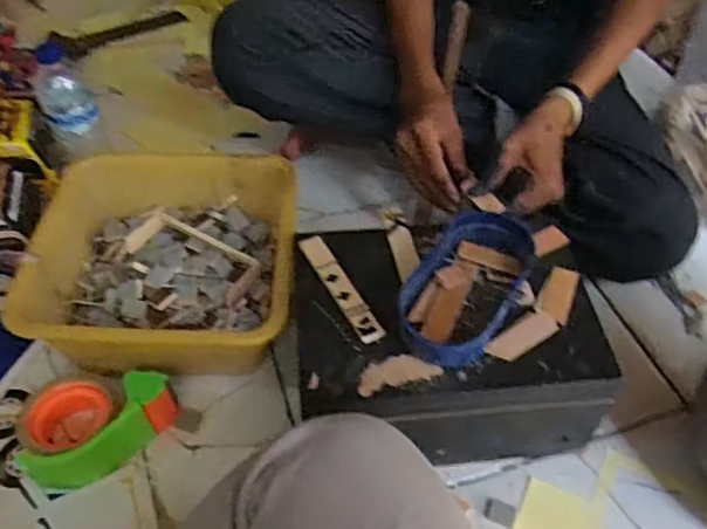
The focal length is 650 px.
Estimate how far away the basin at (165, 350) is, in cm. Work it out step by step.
Edge pixels: (12, 280), (293, 280)
Actual span ≈ 31.7 cm
Span in the image = 293 - 12 = 281 px
Depth = focal length · actual span / span in the image = 650 · 31.7 / 281 = 73.3 cm
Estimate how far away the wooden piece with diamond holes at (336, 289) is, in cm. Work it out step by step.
Edge pixels: (306, 238), (377, 341)
Actual span ≈ 12.0 cm
Span in the image = √((377 - 306)² + (341 - 238)²) = 125 px
Depth = focal length · actual span / span in the image = 650 · 12.0 / 125 = 62.4 cm
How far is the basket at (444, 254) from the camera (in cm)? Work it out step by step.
Edge pixels: (515, 217), (416, 355)
Actual span ≈ 15.7 cm
Span in the image = √((515 - 416)² + (355 - 217)²) = 170 px
Depth = focal length · actual span / span in the image = 650 · 15.7 / 170 = 60.0 cm
